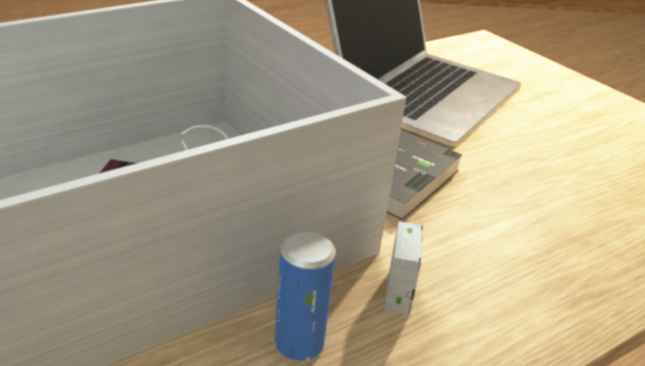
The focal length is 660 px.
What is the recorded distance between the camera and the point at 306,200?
0.708 m

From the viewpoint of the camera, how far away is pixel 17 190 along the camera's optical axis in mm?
878

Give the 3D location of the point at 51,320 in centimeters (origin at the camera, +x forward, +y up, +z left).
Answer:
(58.4, -12.4, 24.5)

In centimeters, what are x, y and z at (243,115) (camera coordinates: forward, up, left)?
(102.6, 10.5, 12.4)

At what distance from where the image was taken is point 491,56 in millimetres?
1425

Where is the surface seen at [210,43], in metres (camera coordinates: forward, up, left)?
(0.995, 0.214, 0.171)

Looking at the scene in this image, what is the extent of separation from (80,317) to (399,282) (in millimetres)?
337

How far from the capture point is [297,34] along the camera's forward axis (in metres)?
0.850

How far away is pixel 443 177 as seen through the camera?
3.219 feet

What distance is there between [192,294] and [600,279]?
506 mm

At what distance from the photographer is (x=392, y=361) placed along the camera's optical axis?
698 mm

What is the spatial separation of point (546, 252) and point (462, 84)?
0.476 metres

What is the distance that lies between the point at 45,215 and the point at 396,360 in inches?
15.13

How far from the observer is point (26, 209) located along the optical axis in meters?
0.513

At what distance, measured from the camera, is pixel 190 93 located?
1.018 m

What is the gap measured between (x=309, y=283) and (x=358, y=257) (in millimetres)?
206

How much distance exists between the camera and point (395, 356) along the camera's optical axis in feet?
2.312
